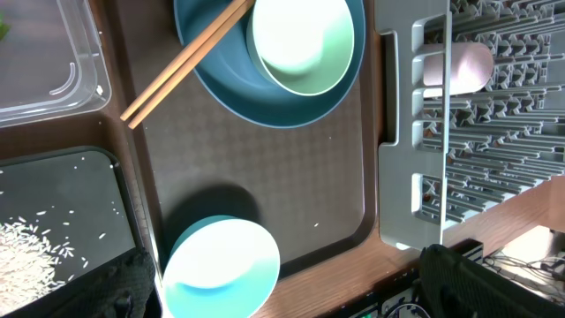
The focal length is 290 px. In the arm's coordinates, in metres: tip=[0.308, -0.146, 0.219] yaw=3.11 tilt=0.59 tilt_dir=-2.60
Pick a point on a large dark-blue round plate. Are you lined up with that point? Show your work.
Large dark-blue round plate: at (275, 109)
Spot straight below the gripper: (173, 161)
Offset right in the image ≈ 0.107 m
Offset up in the image ≈ 0.055 m
Image right, in the arm's axes = (cos(yaw), sin(yaw)) = (cos(3.11), sin(3.11)) = (-1.000, 0.032)
Image up, in the arm's axes = (-sin(yaw), cos(yaw)) = (-0.032, -1.000)
Move = offset right × image right + offset up × image up = 0.107 × (-1.000, 0.032) + 0.055 × (-0.032, -1.000) = (-0.109, -0.052) m
Target = tip + move = (0.308, -0.146) + (-0.109, -0.052) = (0.199, -0.198) m
Distance to move = √((-0.109)² + (-0.052)²) = 0.121 m
Lined up (within 0.02 m)? 0.121 ≥ 0.02, so no
